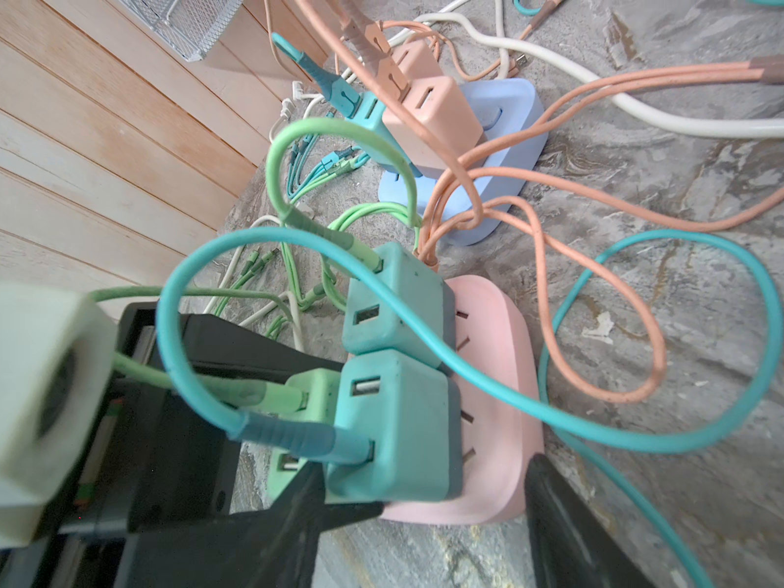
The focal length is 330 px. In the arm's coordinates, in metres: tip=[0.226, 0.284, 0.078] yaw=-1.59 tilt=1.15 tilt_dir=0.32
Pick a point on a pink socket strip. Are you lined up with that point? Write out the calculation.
Pink socket strip: at (503, 435)
Where the gripper would land if lowered straight down: (413, 474)
Gap right in the picture ≈ 0.016 m
Gap up in the picture ≈ 0.012 m
Picture right, in the arm's axes = (cos(yaw), sin(yaw)) = (cos(-1.59), sin(-1.59)) = (-0.019, -1.000)
Picture up, in the arm's axes = (-sin(yaw), cos(yaw)) = (1.000, -0.019)
Move = gap right × picture right + gap up × picture up = 0.016 × (-0.019, -1.000) + 0.012 × (1.000, -0.019) = (0.012, -0.016) m
Goal = tip + move = (0.226, 0.284) + (0.012, -0.016) = (0.238, 0.268) m
Length of the move = √(0.012² + (-0.016)²) = 0.02000 m
Lined up (within 0.02 m)? 0.02000 ≥ 0.02, so no
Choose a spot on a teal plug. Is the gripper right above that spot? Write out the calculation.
Teal plug: at (398, 401)
Where the gripper would land if lowered straight down: (413, 474)
Gap right in the picture ≈ 0.001 m
Gap up in the picture ≈ 0.018 m
Picture right, in the arm's axes = (cos(yaw), sin(yaw)) = (cos(-1.59), sin(-1.59)) = (-0.019, -1.000)
Picture up, in the arm's axes = (-sin(yaw), cos(yaw)) = (1.000, -0.019)
Move = gap right × picture right + gap up × picture up = 0.001 × (-0.019, -1.000) + 0.018 × (1.000, -0.019) = (0.018, -0.001) m
Goal = tip + move = (0.226, 0.284) + (0.018, -0.001) = (0.244, 0.283) m
Length of the move = √(0.018² + (-0.001)²) = 0.018 m
Lined up (within 0.02 m)? 0.018 < 0.02, so yes
